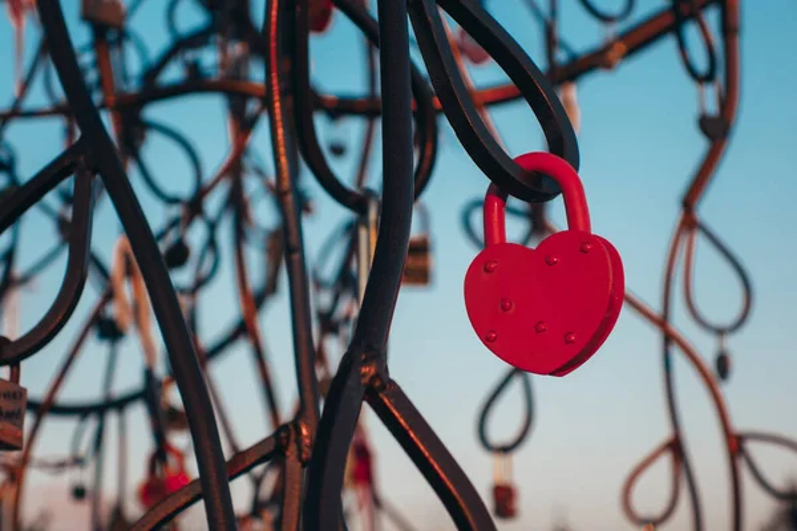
width across the red heart-shaped padlock at (545, 283) (cm):
5
the rusty padlock at (419, 252) estimated length (cm):
6
estimated width of the padlock shackle at (555, 174) (cm):
4
the red heart-shaped padlock at (545, 283) z-depth (cm):
62
